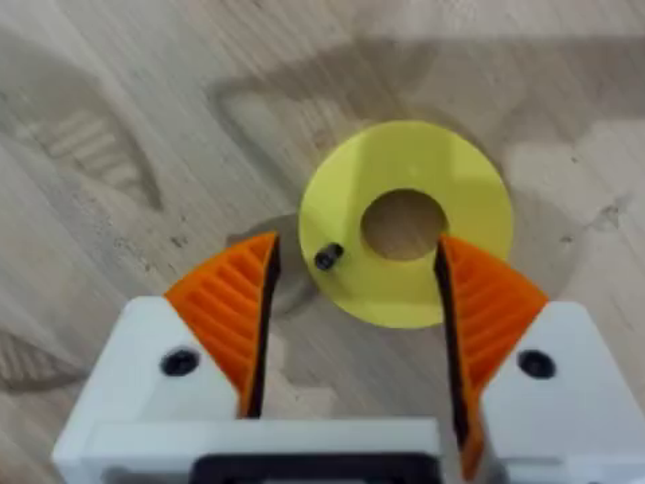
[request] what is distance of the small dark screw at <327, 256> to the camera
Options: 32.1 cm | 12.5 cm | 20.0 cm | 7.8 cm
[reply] 20.0 cm
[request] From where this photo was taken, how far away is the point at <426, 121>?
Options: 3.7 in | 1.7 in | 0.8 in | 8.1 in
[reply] 8.1 in
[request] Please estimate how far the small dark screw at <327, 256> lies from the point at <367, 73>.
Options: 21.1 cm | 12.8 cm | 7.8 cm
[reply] 7.8 cm
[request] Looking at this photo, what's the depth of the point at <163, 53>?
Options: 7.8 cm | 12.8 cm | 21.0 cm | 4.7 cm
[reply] 21.0 cm
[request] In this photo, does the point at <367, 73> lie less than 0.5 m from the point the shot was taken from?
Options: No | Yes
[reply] Yes
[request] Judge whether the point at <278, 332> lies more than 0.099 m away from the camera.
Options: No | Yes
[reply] Yes
